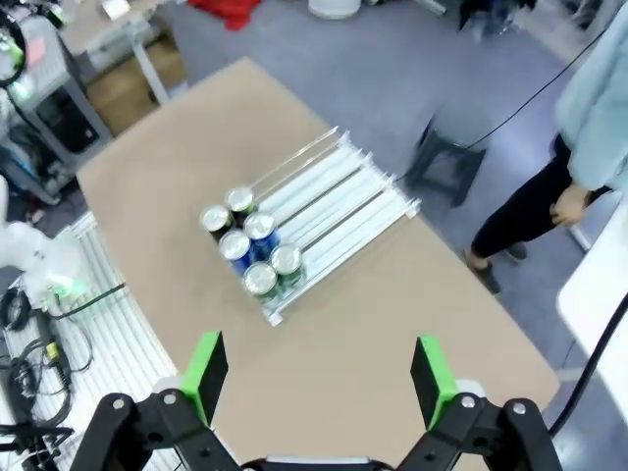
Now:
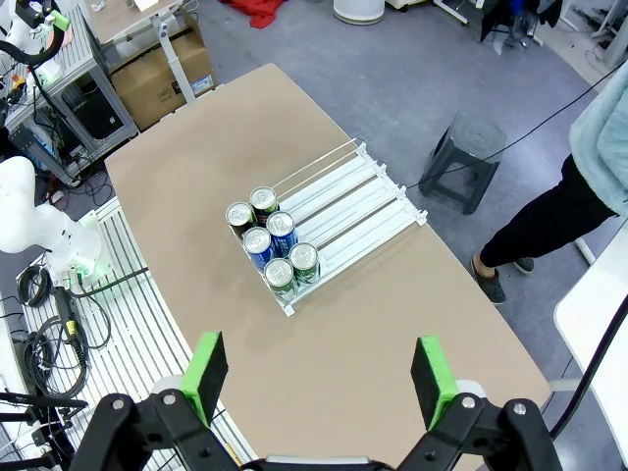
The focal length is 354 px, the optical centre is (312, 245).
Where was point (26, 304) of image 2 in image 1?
[7, 329]
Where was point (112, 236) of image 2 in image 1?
[88, 253]
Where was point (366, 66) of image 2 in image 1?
[344, 61]
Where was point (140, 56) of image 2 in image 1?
[115, 67]
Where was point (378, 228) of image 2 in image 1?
[365, 223]
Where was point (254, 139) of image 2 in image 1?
[229, 139]
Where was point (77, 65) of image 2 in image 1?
[50, 79]
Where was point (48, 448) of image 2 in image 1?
out of view
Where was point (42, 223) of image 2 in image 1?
[15, 241]
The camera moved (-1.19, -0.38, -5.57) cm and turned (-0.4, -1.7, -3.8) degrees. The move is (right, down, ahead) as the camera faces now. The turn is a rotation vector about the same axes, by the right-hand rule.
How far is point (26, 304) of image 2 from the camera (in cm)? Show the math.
Match in image 1: (7, 329)
Lens distortion: too large to triangulate
Depth by eye ≈ 86.5 cm
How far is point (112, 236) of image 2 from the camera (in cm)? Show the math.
Match in image 1: (88, 253)
Lens distortion: too large to triangulate
Depth by eye ≈ 95.9 cm
